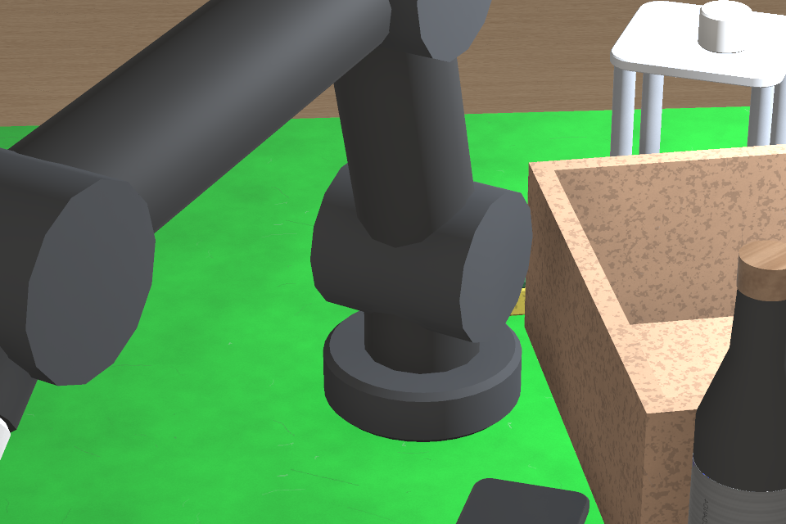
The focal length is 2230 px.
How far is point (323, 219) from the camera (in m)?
1.33
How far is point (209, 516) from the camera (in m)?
1.28
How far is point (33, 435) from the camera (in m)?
1.35
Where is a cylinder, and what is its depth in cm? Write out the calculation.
Pixel: (725, 27)
Opposite edges: (698, 25), (750, 29)
Size in the image = sqrt((750 - 698)^2 + (29 - 25)^2) = 52 px
Real size ≈ 3.5 cm
Depth = focal length * real size / size in the image = 2230 * 3.5 / 52 = 150.1 cm
